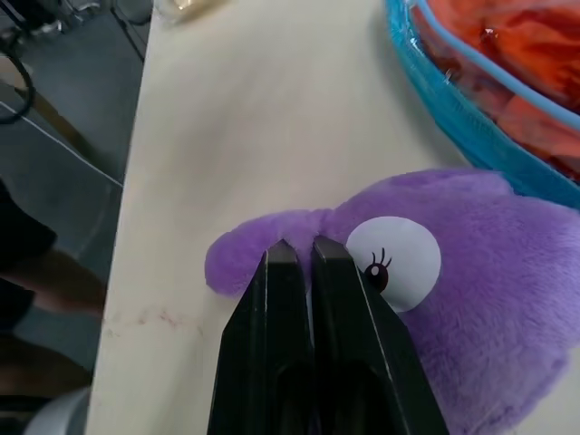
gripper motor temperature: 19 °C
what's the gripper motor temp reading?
The gripper motor temperature reads 19 °C.
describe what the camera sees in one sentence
A black two-fingered gripper is at a fuzzy purple plush toy with a big white eye on a pale table, with a blue-trimmed clear bag of orange-red stuff at the upper right.
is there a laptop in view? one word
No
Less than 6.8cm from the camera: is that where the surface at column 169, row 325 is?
no
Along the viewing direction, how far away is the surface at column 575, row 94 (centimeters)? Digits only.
10.0
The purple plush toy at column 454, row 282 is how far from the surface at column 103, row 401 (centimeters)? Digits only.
12.9
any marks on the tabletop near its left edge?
Yes, there are some faint reddish smudges on the pale surface near the left edge.
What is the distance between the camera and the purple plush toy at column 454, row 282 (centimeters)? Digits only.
8.4
